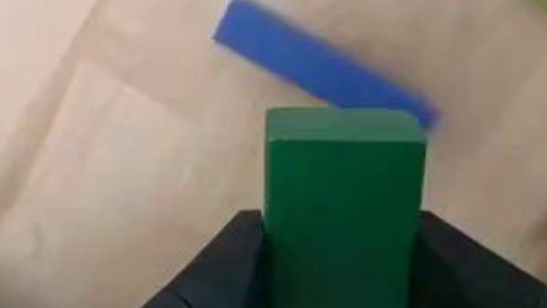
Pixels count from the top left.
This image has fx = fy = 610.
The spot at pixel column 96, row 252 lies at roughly 25 cm from the camera.
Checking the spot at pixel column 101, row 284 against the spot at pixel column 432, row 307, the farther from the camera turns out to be the spot at pixel column 101, row 284.
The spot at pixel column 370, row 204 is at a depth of 9 cm.
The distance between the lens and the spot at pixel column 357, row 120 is 10 cm.
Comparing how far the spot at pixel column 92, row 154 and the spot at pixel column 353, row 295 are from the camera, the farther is the spot at pixel column 92, row 154.
